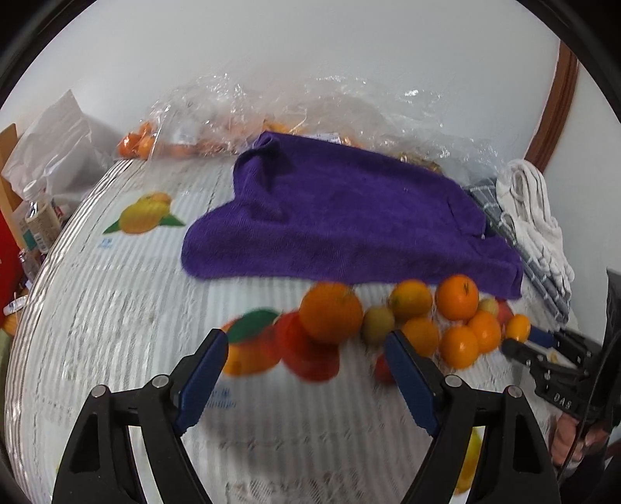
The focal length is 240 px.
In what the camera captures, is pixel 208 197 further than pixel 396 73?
No

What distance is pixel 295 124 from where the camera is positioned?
0.296 m

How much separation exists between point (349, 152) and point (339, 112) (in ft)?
0.260

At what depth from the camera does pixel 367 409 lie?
4.99 inches

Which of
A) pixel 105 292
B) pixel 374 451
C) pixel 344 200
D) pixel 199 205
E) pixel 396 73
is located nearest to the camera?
pixel 374 451

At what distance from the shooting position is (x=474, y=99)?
1.063ft

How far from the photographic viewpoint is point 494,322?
0.157 metres

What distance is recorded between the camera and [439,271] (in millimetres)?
195

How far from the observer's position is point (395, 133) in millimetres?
331

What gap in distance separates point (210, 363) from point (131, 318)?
9.1 centimetres

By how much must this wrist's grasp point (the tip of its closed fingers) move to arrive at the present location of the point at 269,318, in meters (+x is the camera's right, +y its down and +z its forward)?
(-0.024, -0.002, 0.024)

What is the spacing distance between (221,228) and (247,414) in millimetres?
118

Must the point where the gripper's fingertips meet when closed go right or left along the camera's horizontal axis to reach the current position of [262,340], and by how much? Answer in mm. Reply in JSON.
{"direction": "left", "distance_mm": 28}

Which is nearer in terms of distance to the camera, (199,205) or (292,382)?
(292,382)

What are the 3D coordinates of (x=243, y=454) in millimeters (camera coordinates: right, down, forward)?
(-34, 99, 96)

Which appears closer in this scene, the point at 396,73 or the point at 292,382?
the point at 292,382

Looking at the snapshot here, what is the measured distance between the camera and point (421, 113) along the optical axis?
312 mm

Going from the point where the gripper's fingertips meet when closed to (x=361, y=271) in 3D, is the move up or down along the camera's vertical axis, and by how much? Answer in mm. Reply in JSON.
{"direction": "up", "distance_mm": 33}

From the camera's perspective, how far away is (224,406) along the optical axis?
11.2 cm

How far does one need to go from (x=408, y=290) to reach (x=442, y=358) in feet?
0.209

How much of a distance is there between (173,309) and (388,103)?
418 mm

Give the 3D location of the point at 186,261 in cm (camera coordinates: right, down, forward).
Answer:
(-8.6, -0.5, 15.6)

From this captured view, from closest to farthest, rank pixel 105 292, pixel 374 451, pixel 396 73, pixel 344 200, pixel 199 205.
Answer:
1. pixel 374 451
2. pixel 105 292
3. pixel 199 205
4. pixel 344 200
5. pixel 396 73

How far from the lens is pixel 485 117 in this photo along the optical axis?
1.163 ft

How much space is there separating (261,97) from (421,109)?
269 millimetres

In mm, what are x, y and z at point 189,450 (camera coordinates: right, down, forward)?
(-63, 98, 89)

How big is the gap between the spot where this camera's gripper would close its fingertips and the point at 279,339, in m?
0.025
